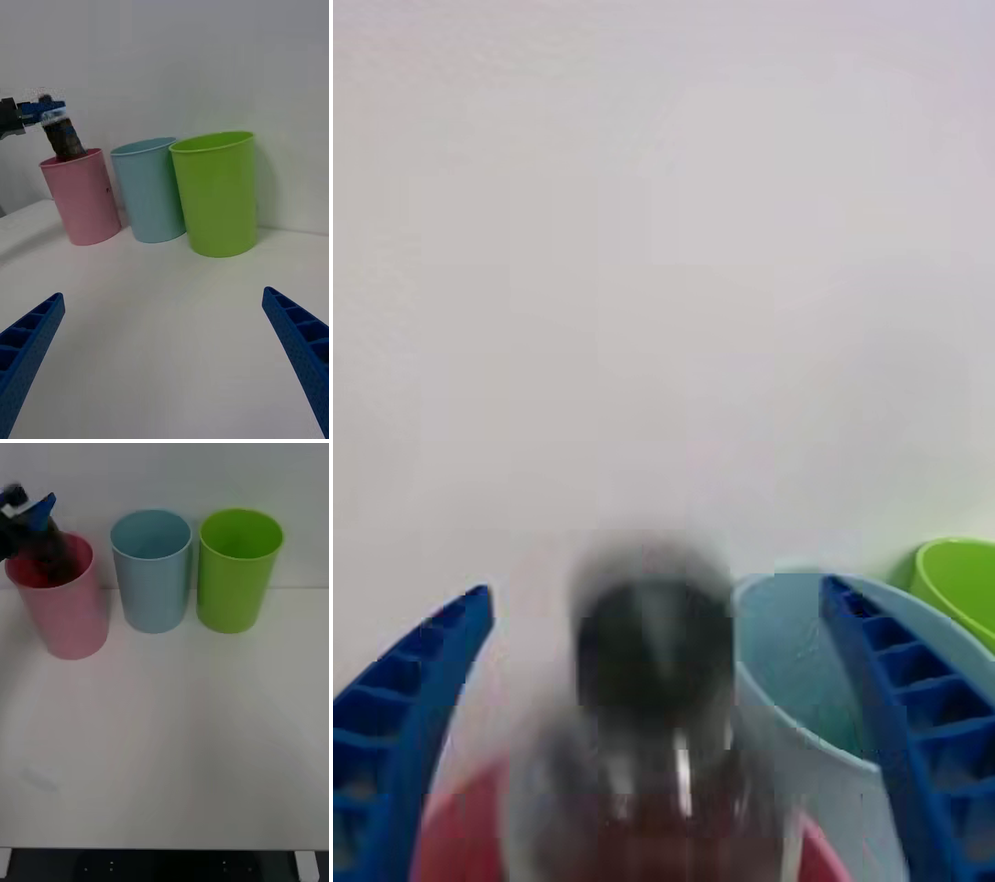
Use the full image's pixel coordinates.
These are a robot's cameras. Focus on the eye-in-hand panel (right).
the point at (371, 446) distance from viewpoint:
229mm.
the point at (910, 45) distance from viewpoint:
271mm.
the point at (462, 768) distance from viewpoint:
315mm.
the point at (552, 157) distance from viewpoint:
218mm.
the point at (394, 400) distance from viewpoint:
226mm.
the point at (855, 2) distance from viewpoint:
250mm.
